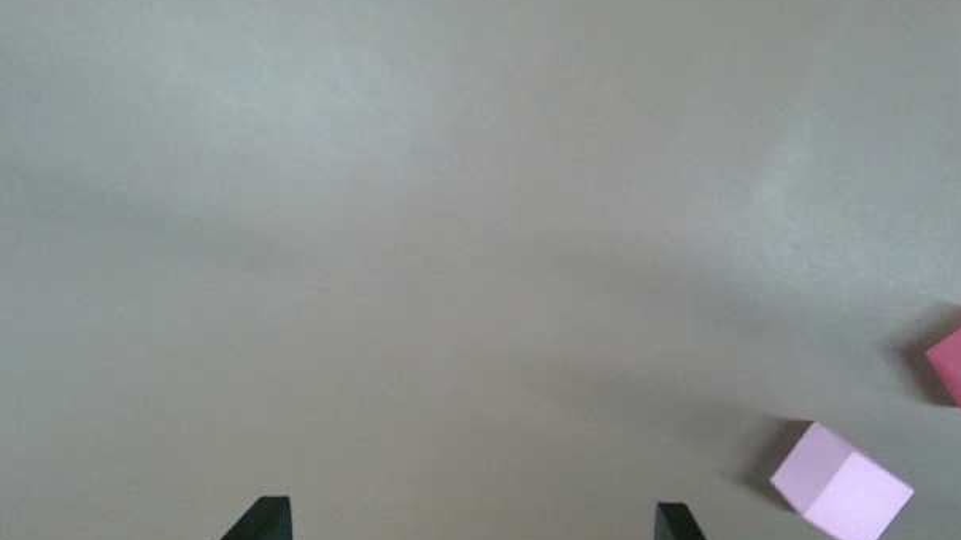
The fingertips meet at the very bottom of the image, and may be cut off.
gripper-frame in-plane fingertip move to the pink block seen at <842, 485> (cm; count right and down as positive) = 25.3, 9.9
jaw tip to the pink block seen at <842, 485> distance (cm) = 39.0
